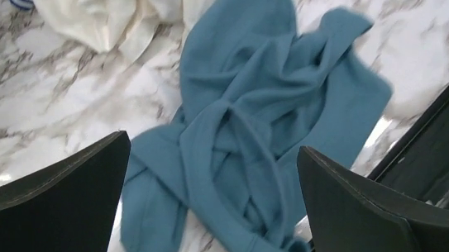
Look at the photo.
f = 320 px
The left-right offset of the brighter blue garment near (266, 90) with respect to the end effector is 4.9cm right.
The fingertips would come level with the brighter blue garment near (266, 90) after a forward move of 13.6cm.
